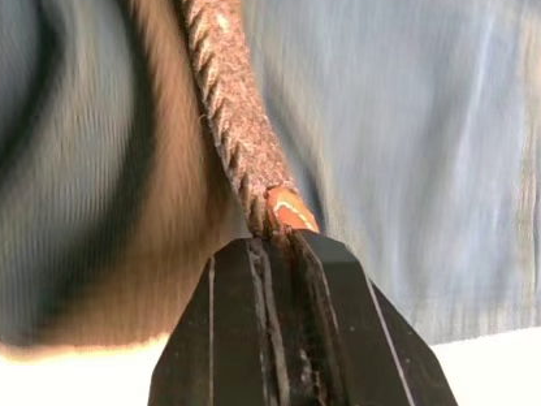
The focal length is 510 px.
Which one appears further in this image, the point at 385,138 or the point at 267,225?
the point at 385,138

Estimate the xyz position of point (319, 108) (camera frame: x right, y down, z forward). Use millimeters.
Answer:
(17, -33, 181)

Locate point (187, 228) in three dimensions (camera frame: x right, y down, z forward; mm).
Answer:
(-18, 5, 108)

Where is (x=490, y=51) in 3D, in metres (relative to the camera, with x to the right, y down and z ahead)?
(0.101, -0.069, 0.240)

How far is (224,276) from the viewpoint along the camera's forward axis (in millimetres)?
72

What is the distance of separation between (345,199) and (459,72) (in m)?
0.086

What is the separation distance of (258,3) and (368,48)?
0.060 metres

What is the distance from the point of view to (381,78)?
7.92 inches

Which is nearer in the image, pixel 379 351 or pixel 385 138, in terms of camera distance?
pixel 379 351

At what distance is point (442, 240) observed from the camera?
226 mm

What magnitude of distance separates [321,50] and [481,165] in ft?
0.344

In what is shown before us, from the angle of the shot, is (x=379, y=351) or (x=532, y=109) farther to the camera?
(x=532, y=109)

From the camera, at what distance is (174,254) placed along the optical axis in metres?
0.108

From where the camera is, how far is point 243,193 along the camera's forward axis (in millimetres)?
94

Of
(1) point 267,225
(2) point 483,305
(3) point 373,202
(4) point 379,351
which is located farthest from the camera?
(2) point 483,305

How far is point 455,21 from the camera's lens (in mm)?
226

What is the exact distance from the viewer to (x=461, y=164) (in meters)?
0.229

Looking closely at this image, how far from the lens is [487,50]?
0.238 metres

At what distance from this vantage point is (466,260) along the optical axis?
237mm

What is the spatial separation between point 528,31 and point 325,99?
0.140 metres

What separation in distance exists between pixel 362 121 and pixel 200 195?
4.09 inches

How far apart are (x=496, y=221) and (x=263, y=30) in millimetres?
156

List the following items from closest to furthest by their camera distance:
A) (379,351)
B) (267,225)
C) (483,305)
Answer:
(379,351)
(267,225)
(483,305)
